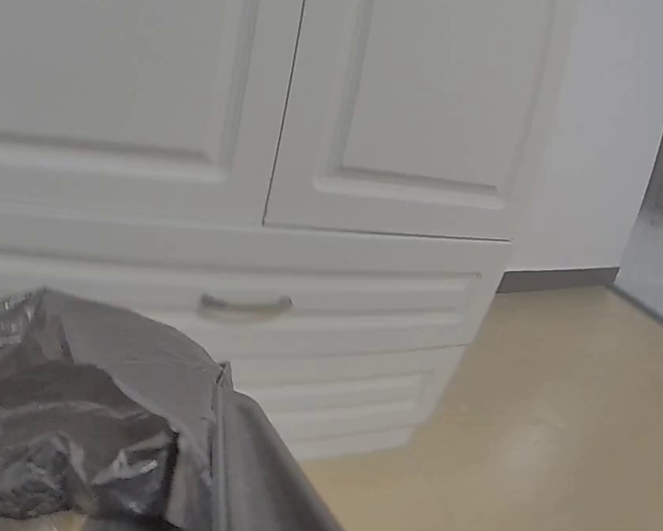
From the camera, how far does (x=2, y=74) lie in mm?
259

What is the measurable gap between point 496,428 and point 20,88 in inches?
42.15

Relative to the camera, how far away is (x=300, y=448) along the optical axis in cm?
68.7

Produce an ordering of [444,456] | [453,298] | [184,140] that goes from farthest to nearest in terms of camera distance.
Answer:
[444,456], [453,298], [184,140]

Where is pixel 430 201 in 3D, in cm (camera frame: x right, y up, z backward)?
(12.6, 7.7, -52.8)

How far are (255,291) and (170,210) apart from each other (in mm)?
143

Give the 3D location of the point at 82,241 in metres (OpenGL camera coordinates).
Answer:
(-0.249, 0.018, -0.368)

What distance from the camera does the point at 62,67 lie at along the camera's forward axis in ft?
0.925

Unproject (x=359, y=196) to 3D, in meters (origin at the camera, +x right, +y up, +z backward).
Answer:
(0.034, 0.077, -0.479)

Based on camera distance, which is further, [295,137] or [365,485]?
[365,485]

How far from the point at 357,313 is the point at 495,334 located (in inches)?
36.50

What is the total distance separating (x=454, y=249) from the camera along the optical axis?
585 millimetres

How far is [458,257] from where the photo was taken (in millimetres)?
595

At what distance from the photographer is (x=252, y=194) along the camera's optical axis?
424 millimetres

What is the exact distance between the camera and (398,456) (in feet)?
2.627

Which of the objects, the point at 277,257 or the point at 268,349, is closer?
the point at 277,257

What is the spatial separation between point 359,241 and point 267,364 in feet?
0.664

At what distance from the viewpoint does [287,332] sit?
0.534 m

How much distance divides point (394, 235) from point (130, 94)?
35.2cm

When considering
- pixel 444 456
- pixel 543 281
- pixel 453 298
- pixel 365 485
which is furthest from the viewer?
pixel 543 281

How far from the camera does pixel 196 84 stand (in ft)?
1.128

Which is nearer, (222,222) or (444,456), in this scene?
(222,222)

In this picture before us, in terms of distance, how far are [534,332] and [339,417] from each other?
1001mm
